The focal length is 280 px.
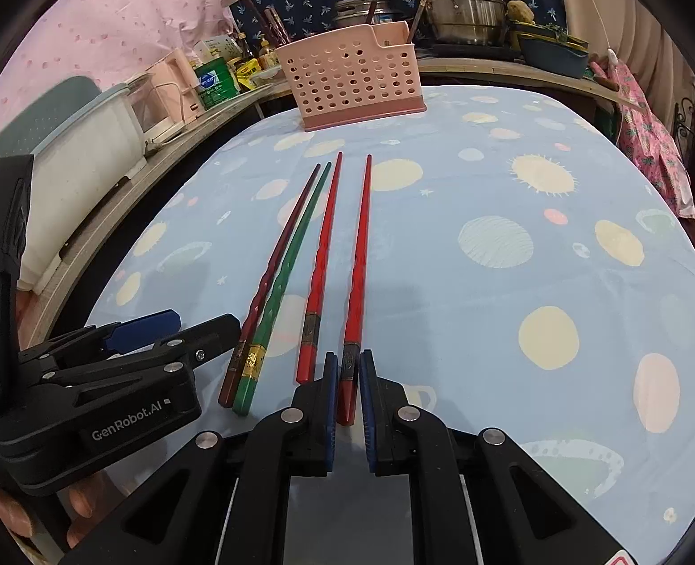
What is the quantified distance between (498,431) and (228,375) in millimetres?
134

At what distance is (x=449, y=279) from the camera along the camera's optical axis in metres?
0.15

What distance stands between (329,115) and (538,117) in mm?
303

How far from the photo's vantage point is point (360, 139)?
0.977ft

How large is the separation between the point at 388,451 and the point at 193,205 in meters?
0.36

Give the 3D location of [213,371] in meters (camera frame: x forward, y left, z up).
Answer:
(0.147, 0.081, -0.053)

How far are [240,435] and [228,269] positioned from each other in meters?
0.16

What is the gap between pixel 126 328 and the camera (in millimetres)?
131

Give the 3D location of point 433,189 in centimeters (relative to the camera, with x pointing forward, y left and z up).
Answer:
(20.1, -6.7, 7.4)

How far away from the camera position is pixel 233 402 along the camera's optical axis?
130 mm

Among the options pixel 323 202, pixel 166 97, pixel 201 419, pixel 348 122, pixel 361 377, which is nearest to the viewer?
pixel 361 377

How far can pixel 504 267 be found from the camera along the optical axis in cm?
14.0

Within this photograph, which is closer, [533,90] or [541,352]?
[541,352]

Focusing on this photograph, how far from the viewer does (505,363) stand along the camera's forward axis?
109mm

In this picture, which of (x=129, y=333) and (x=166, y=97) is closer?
(x=129, y=333)

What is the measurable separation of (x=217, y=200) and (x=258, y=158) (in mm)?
98

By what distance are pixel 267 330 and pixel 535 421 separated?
0.481 feet

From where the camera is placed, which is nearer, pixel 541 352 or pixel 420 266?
pixel 541 352

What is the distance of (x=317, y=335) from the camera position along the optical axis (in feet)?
0.47

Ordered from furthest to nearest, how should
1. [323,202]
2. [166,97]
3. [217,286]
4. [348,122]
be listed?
[166,97] > [348,122] > [323,202] > [217,286]

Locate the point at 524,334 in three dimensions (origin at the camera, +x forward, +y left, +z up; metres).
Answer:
(0.114, -0.087, -0.025)

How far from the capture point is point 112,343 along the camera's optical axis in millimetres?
119

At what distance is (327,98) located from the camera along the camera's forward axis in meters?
0.33
